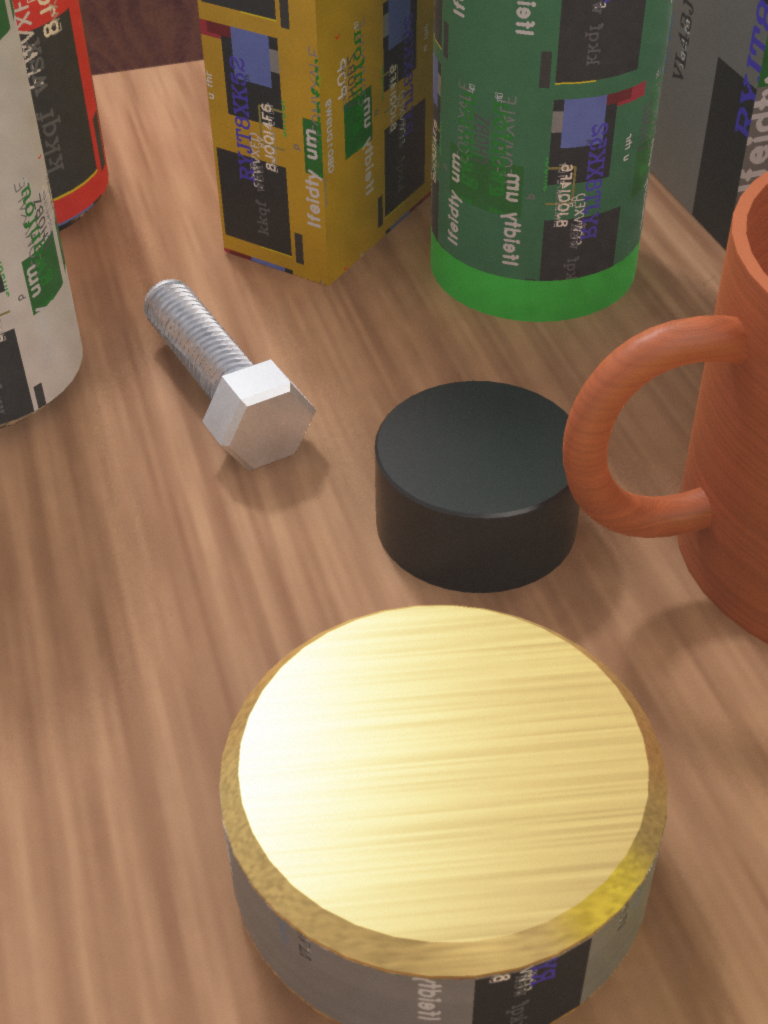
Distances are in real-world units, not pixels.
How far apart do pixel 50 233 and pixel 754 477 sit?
19.4 centimetres

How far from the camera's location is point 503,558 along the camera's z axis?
0.323 metres

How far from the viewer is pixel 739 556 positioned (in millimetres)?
312

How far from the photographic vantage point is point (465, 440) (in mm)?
333

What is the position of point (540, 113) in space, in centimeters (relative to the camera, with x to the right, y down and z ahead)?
(4.3, -10.9, 36.9)

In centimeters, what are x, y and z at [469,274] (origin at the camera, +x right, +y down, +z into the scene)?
(2.6, -7.3, 41.4)

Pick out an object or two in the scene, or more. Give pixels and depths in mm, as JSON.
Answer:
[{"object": "mug", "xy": [719, 434], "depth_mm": 305}, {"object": "can", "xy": [442, 819], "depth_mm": 243}]

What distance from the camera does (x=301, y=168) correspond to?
1.331 feet

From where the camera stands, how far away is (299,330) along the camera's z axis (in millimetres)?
414

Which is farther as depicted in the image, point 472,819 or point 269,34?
point 269,34

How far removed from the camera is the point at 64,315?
1.231ft

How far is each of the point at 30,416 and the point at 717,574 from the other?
0.644ft

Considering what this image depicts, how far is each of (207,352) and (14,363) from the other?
5.2cm

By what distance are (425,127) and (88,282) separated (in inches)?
4.85

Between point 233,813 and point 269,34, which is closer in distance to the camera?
point 233,813

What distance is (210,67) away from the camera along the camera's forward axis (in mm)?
401

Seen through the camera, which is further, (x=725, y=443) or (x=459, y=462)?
(x=459, y=462)

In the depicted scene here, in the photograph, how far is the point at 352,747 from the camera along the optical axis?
25.5 cm
